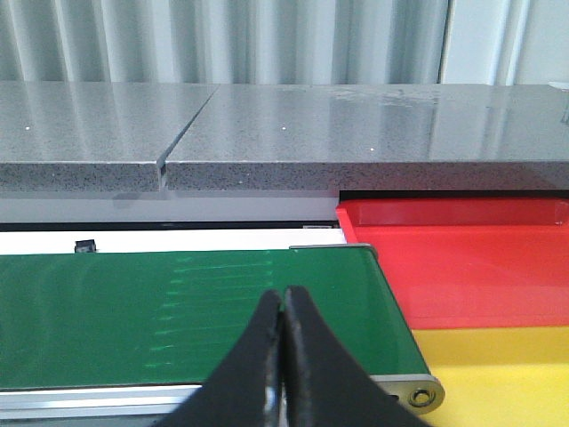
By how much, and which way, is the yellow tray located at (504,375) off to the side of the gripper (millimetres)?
168 millimeters to the right
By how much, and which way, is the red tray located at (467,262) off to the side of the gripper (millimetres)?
201 millimeters to the right
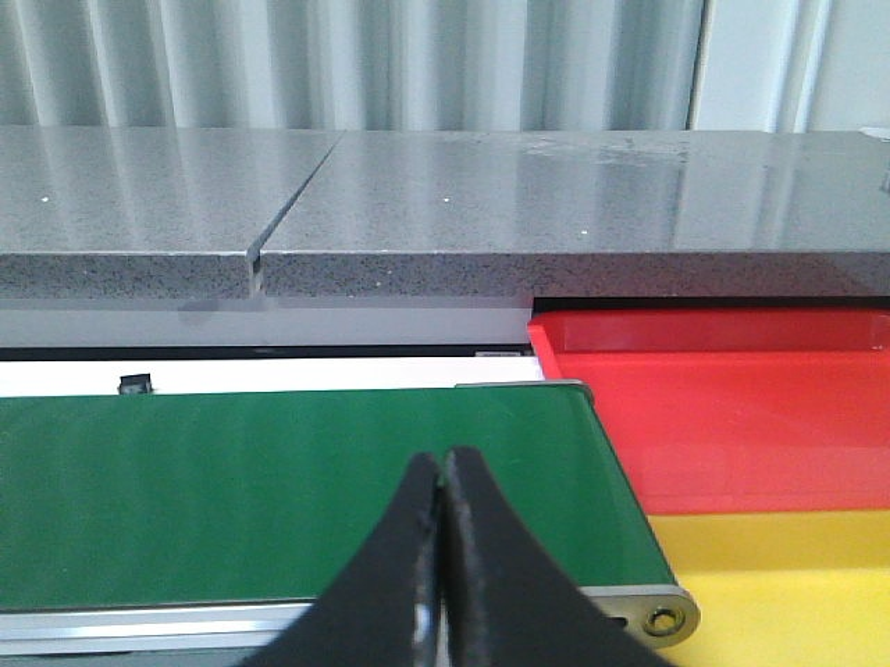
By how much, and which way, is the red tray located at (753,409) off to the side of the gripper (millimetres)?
217 millimeters to the right
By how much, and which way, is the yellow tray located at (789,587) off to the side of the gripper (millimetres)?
168 millimeters to the right
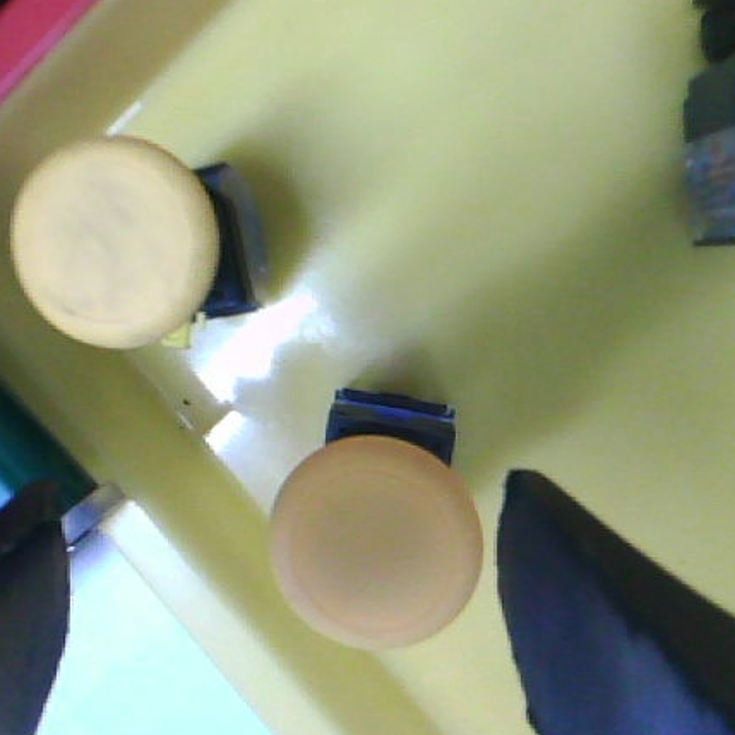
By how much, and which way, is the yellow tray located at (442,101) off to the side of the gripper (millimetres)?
38 millimeters to the right
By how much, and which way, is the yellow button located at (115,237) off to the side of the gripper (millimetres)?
33 millimeters to the left
